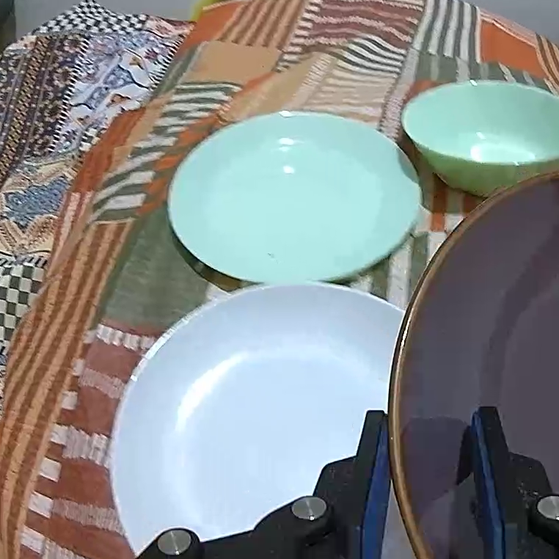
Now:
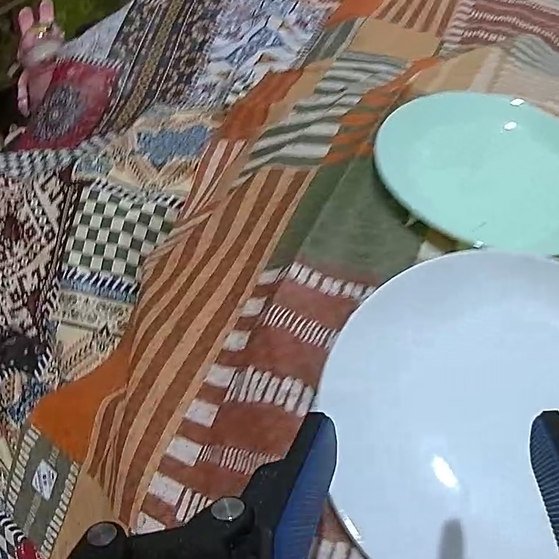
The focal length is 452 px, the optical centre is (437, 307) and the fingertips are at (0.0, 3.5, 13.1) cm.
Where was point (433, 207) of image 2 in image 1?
[221, 247]
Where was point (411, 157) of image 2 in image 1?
[206, 197]
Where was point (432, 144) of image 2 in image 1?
[229, 178]
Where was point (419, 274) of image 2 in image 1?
[189, 326]
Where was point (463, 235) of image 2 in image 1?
[246, 273]
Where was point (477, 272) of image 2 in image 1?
[248, 314]
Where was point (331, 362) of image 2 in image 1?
[118, 418]
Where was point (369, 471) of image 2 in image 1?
[155, 514]
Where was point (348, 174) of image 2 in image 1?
[150, 225]
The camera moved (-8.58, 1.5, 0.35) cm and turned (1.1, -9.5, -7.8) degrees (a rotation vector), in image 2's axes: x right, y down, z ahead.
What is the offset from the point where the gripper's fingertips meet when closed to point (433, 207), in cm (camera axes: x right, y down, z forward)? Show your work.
Same point in image 1: (221, 247)
Lens distortion: too large to triangulate
Estimated depth ~ 28.0 cm
Right of the camera = (x - centre x) * depth / focal length = (433 - 437) * 28.0 / 452 = -0.2 cm
Down from the camera = (y - centre y) * depth / focal length = (207 - 307) * 28.0 / 452 = -6.2 cm
Offset = (right, down, depth) - fingertips = (-0.2, -6.2, 28.0) - (0.0, 3.5, 13.1) = (-0.2, -9.7, 14.9) cm
Between the fingers? no
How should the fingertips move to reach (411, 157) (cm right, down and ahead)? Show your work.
Same point in image 1: (206, 197)
Lens distortion: too large to triangulate
Estimated depth ~ 31.1 cm
Right of the camera ~ -1.9 cm
Down from the camera ~ -10.7 cm
Offset = (right, down, depth) - fingertips = (-1.9, -10.7, 31.1) - (0.0, 3.5, 13.1) = (-1.9, -14.2, 18.0) cm
Between the fingers? no
